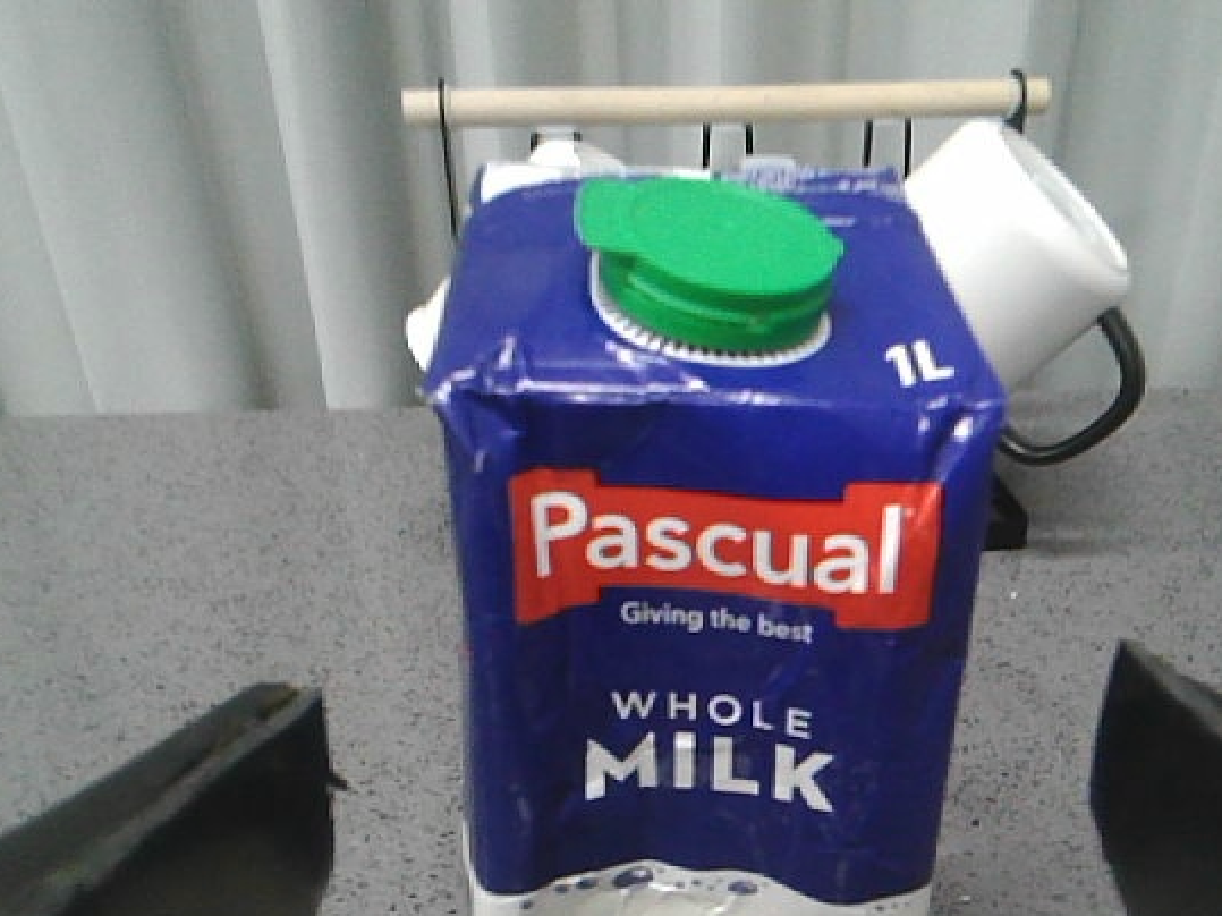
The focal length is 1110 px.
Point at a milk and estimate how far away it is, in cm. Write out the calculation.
Location: (710, 683)
Edge pixels: (463, 603), (964, 665)
Size in pixels = sqrt((964 - 463)**2 + (665 - 603)**2) = 505 px
Real size ~ 6.7 cm
Depth = focal length * real size / size in pixels = 1110 * 6.7 / 505 = 14.7 cm
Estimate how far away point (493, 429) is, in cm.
13.5
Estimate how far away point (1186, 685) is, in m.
0.108
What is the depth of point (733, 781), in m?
0.158
